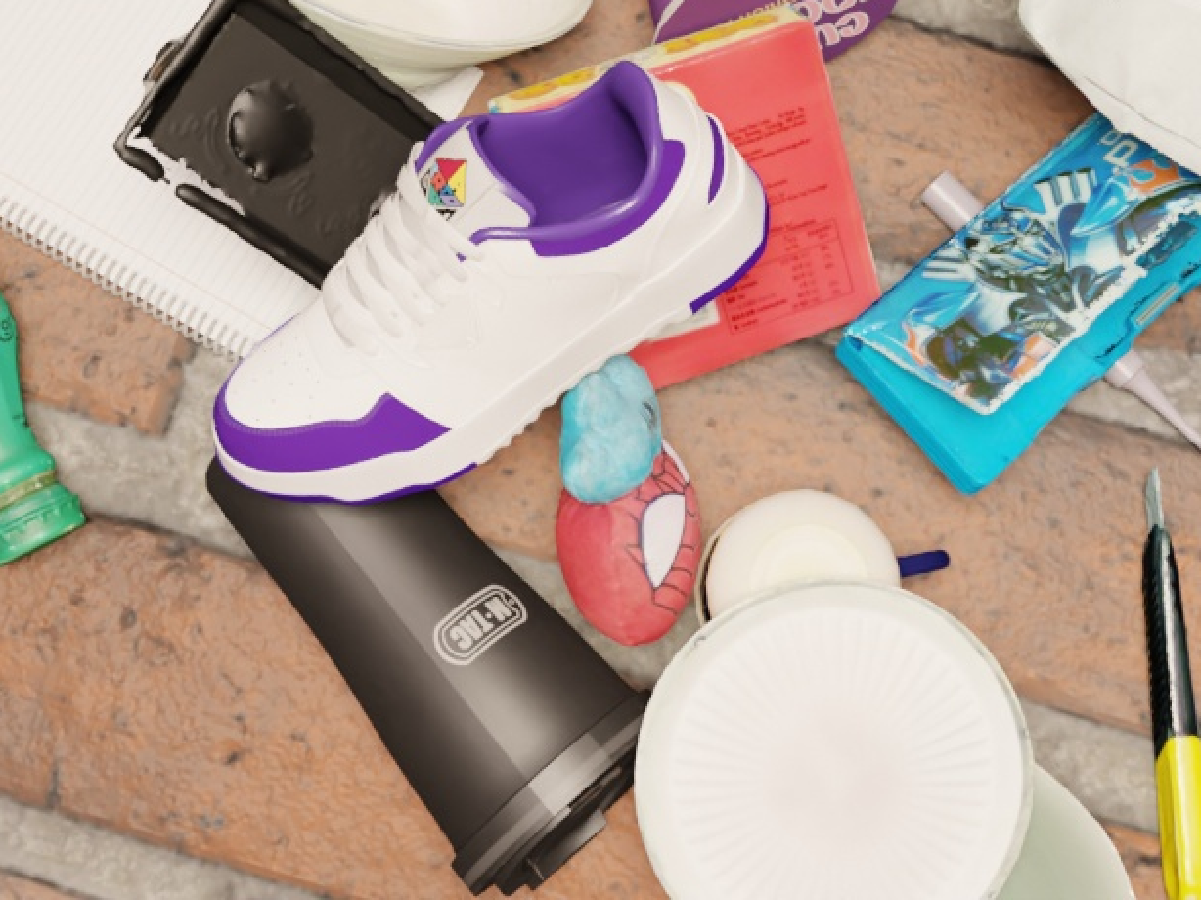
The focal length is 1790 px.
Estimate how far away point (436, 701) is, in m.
0.70
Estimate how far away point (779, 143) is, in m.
0.77
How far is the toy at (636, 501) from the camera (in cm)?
76.1
